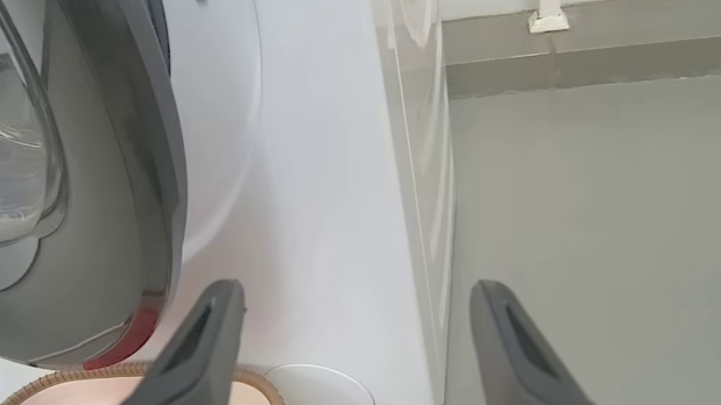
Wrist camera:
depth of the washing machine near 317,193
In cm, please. 39 cm.
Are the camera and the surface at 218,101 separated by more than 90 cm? No.
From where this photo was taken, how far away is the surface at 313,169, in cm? 38 cm.
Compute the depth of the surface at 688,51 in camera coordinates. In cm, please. 109 cm.
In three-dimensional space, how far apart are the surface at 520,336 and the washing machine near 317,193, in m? 0.31 m.
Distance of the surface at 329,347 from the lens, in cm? 48 cm.
